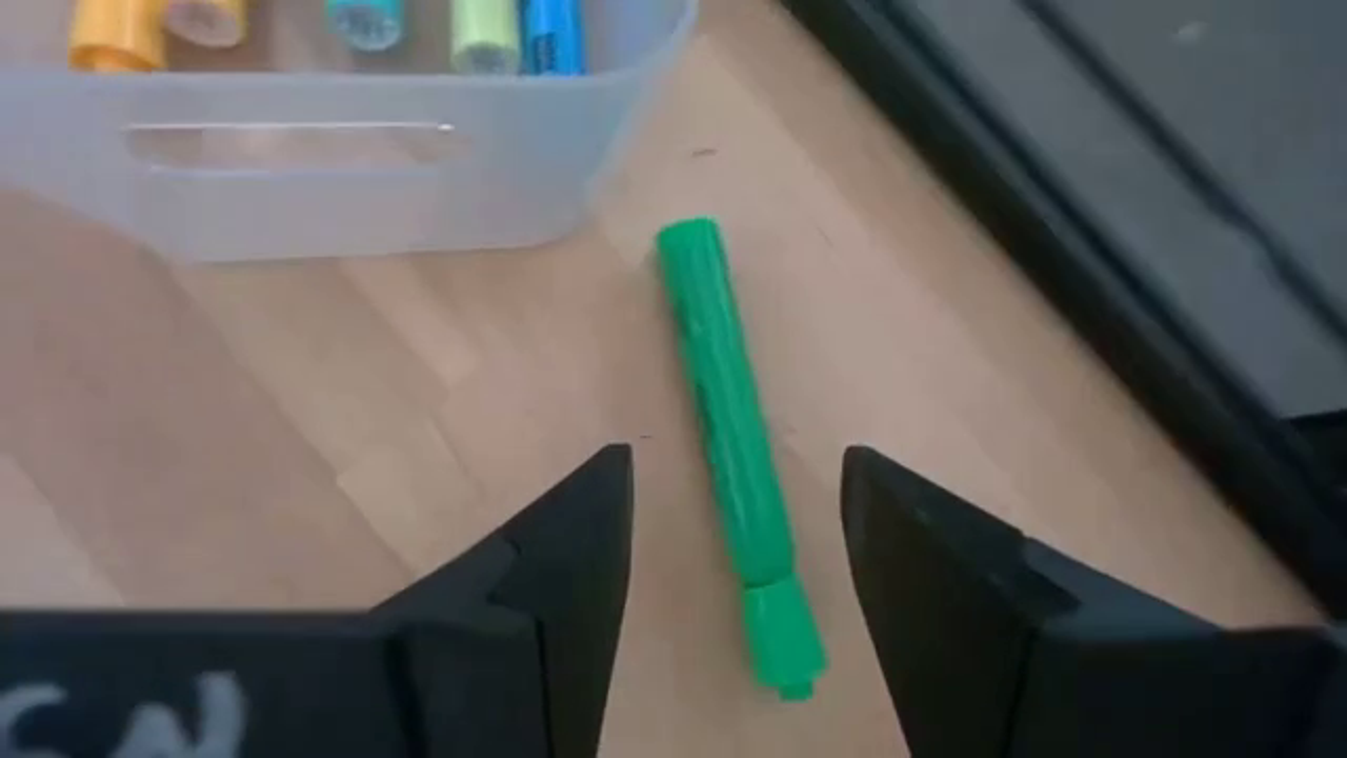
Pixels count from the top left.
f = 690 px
Q1. Suppose the green marker @ (779,620) and the blue marker @ (550,60) switched positions. On which side of the green marker @ (779,620) would the blue marker @ (550,60) then be, right or left?
Options: right | left
A1. right

Q2. If the green marker @ (779,620) and the blue marker @ (550,60) traded places in a tray, with the green marker @ (779,620) moving to where the blue marker @ (550,60) is, which way in the image would the green marker @ (779,620) move, right or left?
Options: left | right
A2. left

